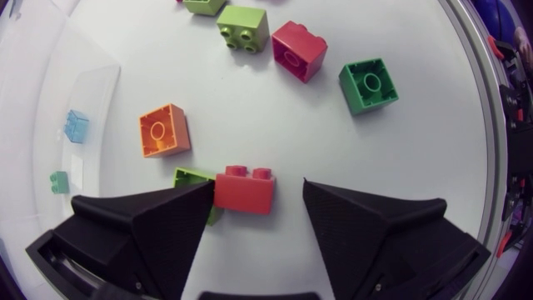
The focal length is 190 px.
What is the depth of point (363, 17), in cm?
13.3
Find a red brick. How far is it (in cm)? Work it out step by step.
Location: (244, 191)
Edge pixels: (215, 185), (272, 192)
Size in the image = √((272 − 215)² + (192 − 185)²) = 57 px
Real size ≈ 3.1 cm
Distance from the camera = focal length × real size / size in the image = 190 × 3.1 / 57 = 10.3 cm
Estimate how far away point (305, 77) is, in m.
0.122
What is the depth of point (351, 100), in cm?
11.6
